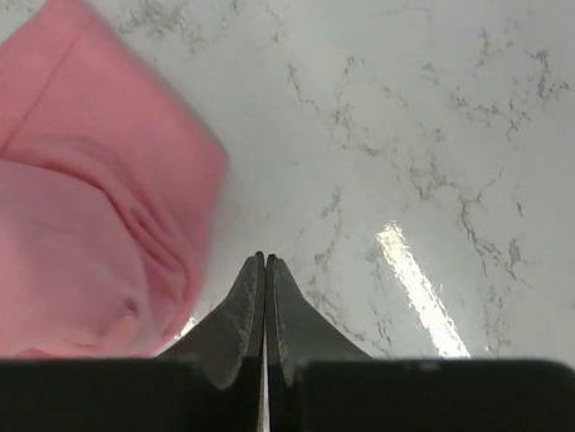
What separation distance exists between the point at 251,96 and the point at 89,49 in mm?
96

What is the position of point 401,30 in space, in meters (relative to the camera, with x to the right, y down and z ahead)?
(0.059, -0.095, 0.252)

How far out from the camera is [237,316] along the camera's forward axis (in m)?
0.10

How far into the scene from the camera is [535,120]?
0.25 m

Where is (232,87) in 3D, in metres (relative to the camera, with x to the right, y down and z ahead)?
(-0.030, -0.069, 0.262)

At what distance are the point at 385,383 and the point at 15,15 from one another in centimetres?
31.8

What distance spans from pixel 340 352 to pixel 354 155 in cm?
18.5

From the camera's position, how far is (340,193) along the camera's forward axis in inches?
10.12

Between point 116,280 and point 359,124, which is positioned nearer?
point 116,280

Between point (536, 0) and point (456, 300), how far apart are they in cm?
15.5

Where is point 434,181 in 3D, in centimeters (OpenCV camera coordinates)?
(7.5, -1.7, 25.2)

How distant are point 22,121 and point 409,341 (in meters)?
0.24

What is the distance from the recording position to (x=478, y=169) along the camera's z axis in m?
0.25

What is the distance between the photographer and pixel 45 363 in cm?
3.4

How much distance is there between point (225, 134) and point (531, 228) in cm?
16.3

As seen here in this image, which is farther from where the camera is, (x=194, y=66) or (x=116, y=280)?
(x=194, y=66)

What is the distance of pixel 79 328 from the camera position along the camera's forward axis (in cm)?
21.6

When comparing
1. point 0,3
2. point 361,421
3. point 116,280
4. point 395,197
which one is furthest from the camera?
point 0,3

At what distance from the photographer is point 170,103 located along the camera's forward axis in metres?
0.26

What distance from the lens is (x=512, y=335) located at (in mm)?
250

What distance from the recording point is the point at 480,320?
0.824 ft

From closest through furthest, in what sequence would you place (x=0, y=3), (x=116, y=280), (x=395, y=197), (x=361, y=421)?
(x=361, y=421)
(x=116, y=280)
(x=395, y=197)
(x=0, y=3)

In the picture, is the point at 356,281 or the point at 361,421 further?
the point at 356,281
